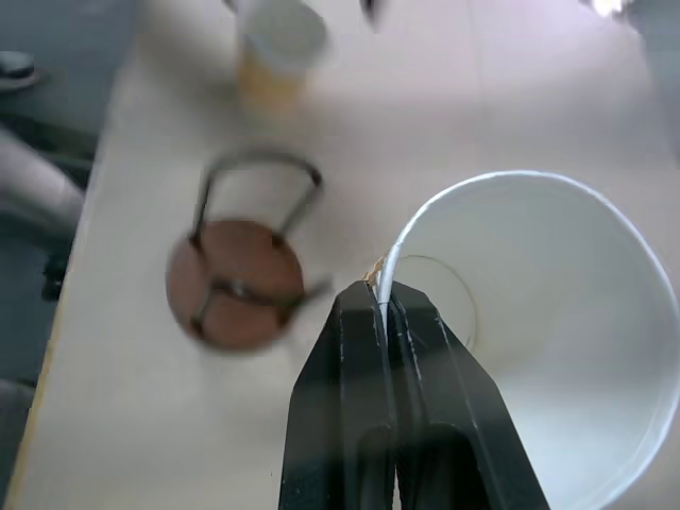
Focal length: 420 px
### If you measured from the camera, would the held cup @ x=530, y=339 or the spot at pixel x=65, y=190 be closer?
The held cup @ x=530, y=339 is nearer the lens.

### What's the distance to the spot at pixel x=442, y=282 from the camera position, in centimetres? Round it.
15 cm or so.

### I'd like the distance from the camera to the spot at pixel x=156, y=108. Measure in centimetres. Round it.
35 cm or so.

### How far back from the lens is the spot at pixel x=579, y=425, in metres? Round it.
Roughly 0.10 m from the viewpoint.

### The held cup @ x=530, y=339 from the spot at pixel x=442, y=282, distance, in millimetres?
They're about 35 mm apart.

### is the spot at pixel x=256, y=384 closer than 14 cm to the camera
no

